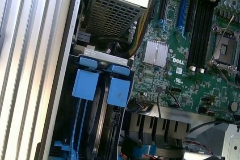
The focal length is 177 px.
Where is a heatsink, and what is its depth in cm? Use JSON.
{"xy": [155, 52], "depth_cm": 31.8}
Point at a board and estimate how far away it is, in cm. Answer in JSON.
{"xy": [183, 75], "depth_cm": 34.1}
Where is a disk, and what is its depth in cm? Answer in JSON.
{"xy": [111, 128], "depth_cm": 17.4}
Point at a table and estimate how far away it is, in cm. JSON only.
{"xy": [27, 75], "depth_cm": 30.1}
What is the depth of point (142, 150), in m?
0.210
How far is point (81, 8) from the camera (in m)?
0.173
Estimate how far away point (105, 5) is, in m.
0.174
